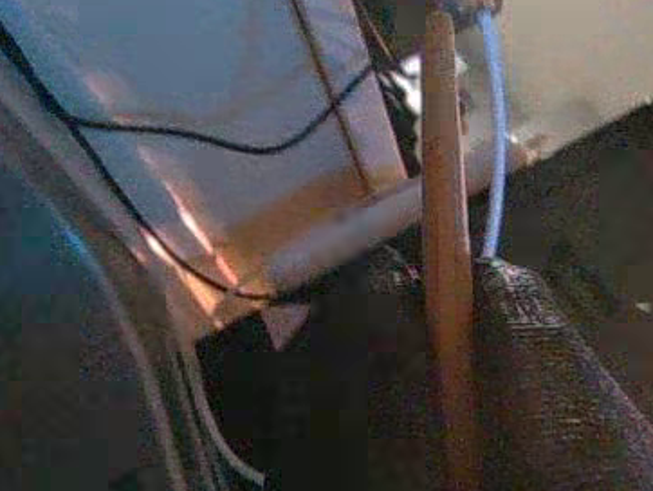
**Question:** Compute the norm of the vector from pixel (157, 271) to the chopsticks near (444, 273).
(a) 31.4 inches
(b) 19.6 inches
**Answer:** (b)

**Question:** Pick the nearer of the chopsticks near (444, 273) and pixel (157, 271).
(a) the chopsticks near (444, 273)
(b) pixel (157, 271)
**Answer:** (a)

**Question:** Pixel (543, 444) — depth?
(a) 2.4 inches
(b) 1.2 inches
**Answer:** (a)

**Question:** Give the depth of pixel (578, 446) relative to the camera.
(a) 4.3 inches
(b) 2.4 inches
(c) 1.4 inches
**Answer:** (b)

